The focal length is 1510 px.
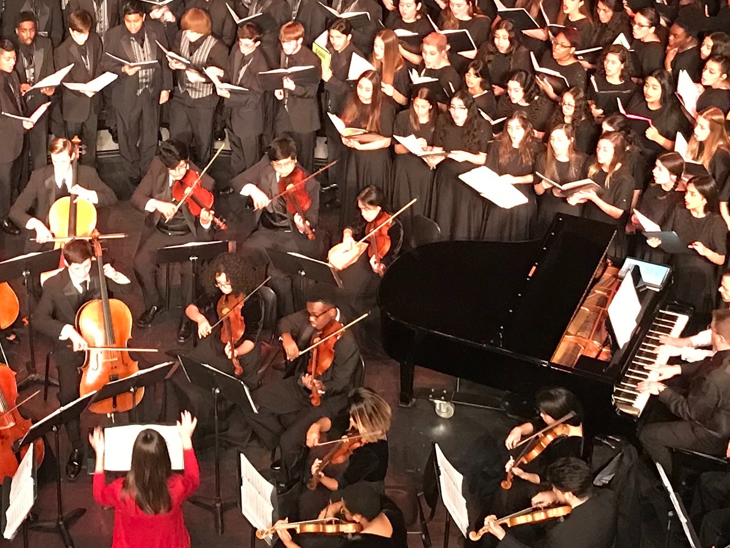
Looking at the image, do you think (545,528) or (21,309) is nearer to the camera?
(545,528)

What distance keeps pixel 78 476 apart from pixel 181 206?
67.8 inches

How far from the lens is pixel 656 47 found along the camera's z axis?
36.6ft

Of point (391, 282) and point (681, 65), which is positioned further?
point (681, 65)

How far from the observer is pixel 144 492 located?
654 centimetres

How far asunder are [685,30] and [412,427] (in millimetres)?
4290

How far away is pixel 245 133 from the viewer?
11.3 meters

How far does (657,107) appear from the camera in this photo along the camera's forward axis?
10277 millimetres

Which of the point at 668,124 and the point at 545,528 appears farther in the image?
the point at 668,124

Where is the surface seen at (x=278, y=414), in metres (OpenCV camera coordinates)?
(-0.46, 0.74, 7.90)

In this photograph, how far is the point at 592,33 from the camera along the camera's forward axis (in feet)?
36.9

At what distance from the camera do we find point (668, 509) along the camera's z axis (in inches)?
301

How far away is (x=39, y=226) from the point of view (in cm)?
896

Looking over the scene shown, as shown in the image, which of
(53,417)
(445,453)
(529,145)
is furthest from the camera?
(529,145)

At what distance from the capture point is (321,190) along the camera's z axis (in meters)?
11.7

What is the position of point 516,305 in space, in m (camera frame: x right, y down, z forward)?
(0.83, 0.17, 8.52)

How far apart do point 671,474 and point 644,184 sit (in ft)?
9.24

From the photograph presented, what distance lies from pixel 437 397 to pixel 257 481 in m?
2.76

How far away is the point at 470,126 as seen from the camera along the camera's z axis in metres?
10.1

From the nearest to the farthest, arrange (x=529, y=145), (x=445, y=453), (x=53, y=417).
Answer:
1. (x=53, y=417)
2. (x=445, y=453)
3. (x=529, y=145)

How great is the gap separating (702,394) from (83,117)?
17.3 feet

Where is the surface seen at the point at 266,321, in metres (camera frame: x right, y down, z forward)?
(-0.57, 0.28, 8.73)

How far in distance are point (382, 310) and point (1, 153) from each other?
355 centimetres
